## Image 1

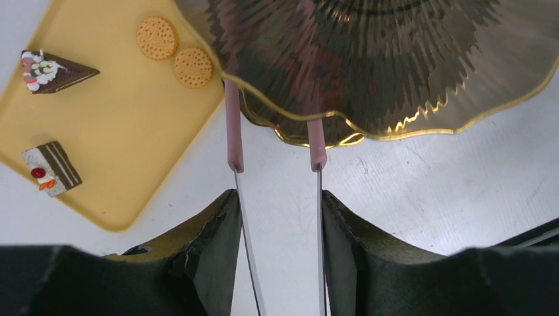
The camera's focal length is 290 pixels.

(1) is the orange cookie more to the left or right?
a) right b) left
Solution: b)
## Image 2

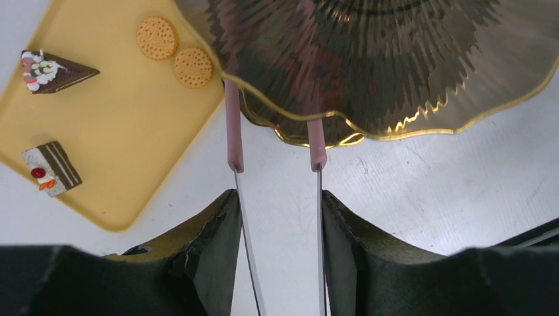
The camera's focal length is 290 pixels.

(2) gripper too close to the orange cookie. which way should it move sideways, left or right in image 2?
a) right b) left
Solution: a)
